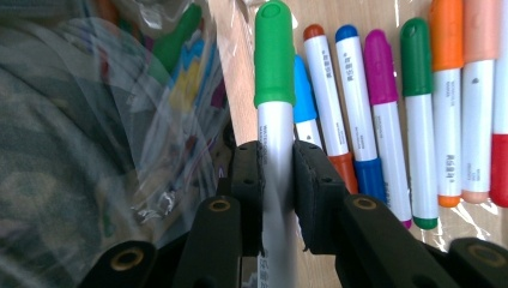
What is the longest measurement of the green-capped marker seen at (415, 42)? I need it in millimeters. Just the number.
133
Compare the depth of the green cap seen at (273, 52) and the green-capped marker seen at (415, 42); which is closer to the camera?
green cap
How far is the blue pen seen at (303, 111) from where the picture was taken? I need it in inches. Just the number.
7.0
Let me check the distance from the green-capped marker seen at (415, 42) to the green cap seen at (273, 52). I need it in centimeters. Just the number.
10.4
